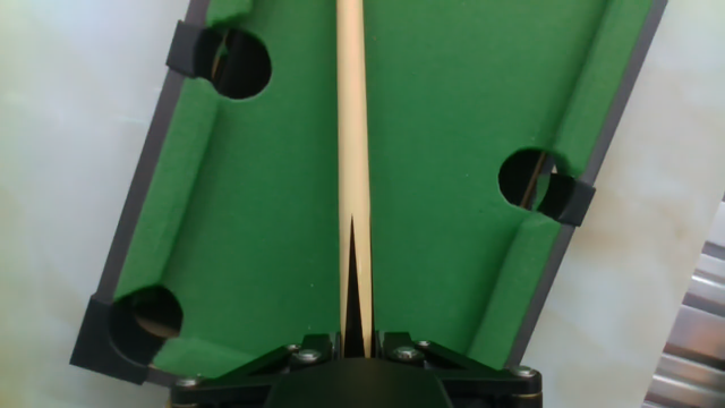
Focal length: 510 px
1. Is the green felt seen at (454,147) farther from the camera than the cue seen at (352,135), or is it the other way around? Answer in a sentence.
Between the green felt seen at (454,147) and the cue seen at (352,135), the one lying at greater depth is the green felt.
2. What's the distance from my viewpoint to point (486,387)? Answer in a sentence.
Point (486,387) sits 4.7 inches from the camera.
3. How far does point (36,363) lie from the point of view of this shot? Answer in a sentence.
From the lens, point (36,363) is about 13.2 inches away.
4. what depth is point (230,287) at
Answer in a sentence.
From the lens, point (230,287) is about 11.2 inches away.
